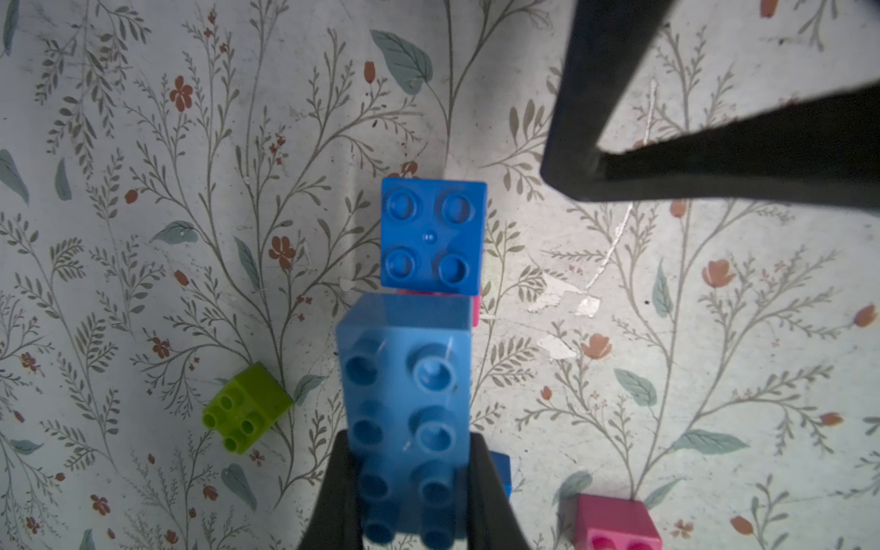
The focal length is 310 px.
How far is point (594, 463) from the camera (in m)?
0.157
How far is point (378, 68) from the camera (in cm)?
14.2
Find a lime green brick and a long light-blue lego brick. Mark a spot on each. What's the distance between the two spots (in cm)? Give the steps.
Lime green brick: pixel (252, 402), depth ≈ 16.3 cm
Long light-blue lego brick: pixel (401, 337), depth ≈ 6.6 cm
Gap in the image plane ≈ 10.4 cm
Depth gap = 16.3 − 6.6 = 9.7 cm
Distance = √(gap in the image plane² + depth gap²) = √(10.4² + 9.7²) = 14.2 cm
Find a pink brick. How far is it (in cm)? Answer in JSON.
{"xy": [615, 525], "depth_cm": 14.4}
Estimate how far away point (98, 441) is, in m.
0.215
